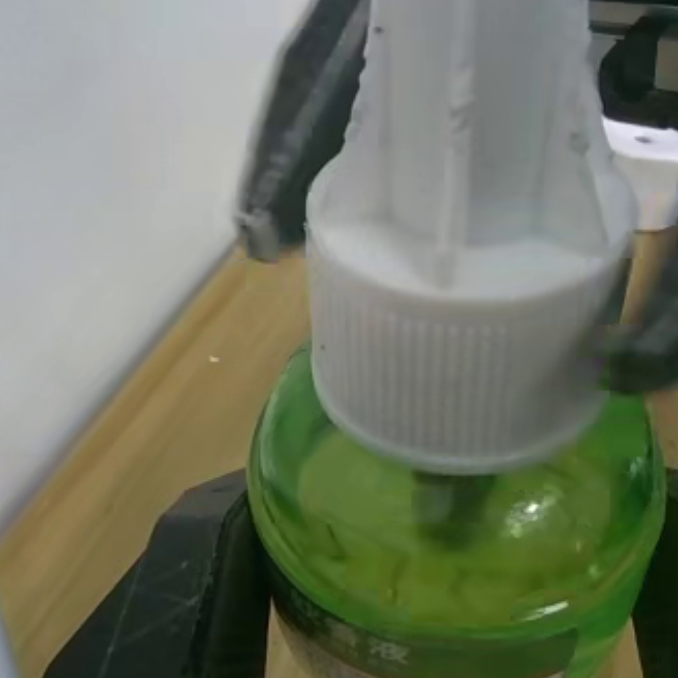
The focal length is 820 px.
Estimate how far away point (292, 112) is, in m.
0.08
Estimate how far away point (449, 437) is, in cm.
6.2
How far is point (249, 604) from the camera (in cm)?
7.6
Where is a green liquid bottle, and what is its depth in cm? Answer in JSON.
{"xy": [445, 573], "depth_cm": 6.8}
